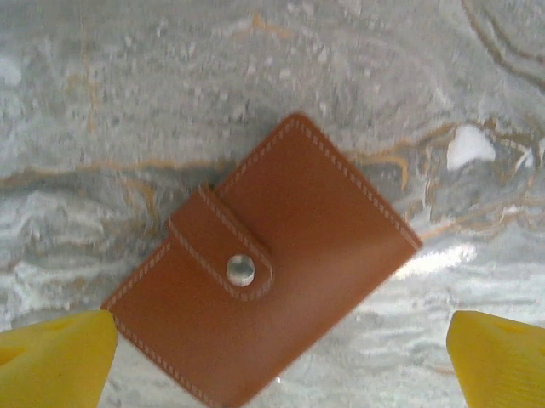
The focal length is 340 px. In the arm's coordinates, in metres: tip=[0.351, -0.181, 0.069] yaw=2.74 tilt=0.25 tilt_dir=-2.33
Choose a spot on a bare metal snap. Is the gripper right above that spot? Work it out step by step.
Bare metal snap: at (241, 268)
Spot straight below the gripper: (274, 285)
Gap right in the picture ≈ -0.012 m
Gap up in the picture ≈ 0.009 m
Picture right, in the arm's axes = (cos(yaw), sin(yaw)) = (cos(2.74), sin(2.74)) = (-0.920, 0.391)
Picture up, in the arm's axes = (-sin(yaw), cos(yaw)) = (-0.391, -0.920)
Move = gap right × picture right + gap up × picture up = -0.012 × (-0.920, 0.391) + 0.009 × (-0.391, -0.920) = (0.008, -0.013) m
New position = tip + move = (0.351, -0.181) + (0.008, -0.013) = (0.359, -0.194) m
Distance to move = √(0.008² + (-0.013)²) = 0.015 m
Lined up (within 0.02 m)? 0.015 < 0.02, so yes
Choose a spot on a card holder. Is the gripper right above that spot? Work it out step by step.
Card holder: at (271, 252)
Spot straight below the gripper: (274, 285)
Gap right in the picture ≈ -0.001 m
Gap up in the picture ≈ 0.013 m
Picture right, in the arm's axes = (cos(yaw), sin(yaw)) = (cos(2.74), sin(2.74)) = (-0.920, 0.391)
Picture up, in the arm's axes = (-sin(yaw), cos(yaw)) = (-0.391, -0.920)
Move = gap right × picture right + gap up × picture up = -0.001 × (-0.920, 0.391) + 0.013 × (-0.391, -0.920) = (-0.004, -0.012) m
New position = tip + move = (0.351, -0.181) + (-0.004, -0.012) = (0.347, -0.193) m
Distance to move = √((-0.004)² + (-0.012)²) = 0.013 m
Lined up (within 0.02 m)? 0.013 < 0.02, so yes
